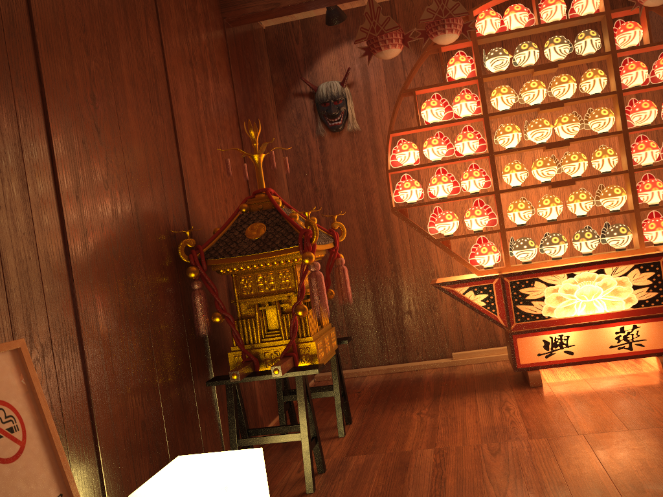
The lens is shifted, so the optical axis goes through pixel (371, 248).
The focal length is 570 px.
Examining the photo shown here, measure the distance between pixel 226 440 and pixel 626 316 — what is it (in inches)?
83.6

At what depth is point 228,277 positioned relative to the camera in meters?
2.81

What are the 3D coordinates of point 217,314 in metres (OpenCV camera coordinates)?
(-0.63, 0.27, 2.33)

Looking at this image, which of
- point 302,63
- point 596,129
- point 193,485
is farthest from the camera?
point 302,63

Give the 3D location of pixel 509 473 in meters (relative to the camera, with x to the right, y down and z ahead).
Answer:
(0.50, 0.81, 2.06)

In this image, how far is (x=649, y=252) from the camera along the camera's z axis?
3147 mm

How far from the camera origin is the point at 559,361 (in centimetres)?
311

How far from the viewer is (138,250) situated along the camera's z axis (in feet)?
6.77

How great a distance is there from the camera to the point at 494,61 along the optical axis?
128 inches

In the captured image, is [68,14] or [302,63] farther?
[302,63]

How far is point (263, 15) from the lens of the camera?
3293mm

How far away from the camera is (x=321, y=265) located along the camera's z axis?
4.06 metres

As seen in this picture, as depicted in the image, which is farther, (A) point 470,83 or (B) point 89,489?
(A) point 470,83

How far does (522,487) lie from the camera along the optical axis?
1.93m

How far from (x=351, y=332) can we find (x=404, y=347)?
39cm

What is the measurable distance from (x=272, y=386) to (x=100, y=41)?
195cm

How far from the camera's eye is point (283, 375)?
2.20 m

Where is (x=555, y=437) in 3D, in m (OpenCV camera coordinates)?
(0.75, 0.77, 2.32)

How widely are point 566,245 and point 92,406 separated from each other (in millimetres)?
2513

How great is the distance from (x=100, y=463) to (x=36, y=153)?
0.92 m

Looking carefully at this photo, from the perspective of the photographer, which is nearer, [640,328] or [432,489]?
[432,489]

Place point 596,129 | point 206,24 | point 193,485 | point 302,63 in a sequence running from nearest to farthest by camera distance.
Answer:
point 193,485 < point 206,24 < point 596,129 < point 302,63

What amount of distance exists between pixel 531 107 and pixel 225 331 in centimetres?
205
